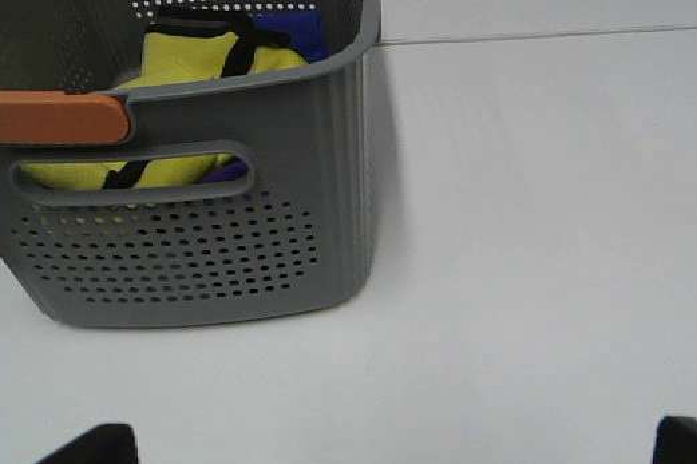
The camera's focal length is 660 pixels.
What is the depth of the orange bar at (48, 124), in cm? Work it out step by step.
Physical span ~ 2.3 cm
Edges: (48, 145), (49, 92)
Apparent span = sqrt((49 - 48)**2 + (145 - 92)**2) = 53 px
Distance = focal length * physical span / apparent span = 660 * 2.3 / 53 = 28.6 cm
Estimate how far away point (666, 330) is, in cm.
42.2
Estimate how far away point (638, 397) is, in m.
0.392
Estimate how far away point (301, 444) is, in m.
0.380
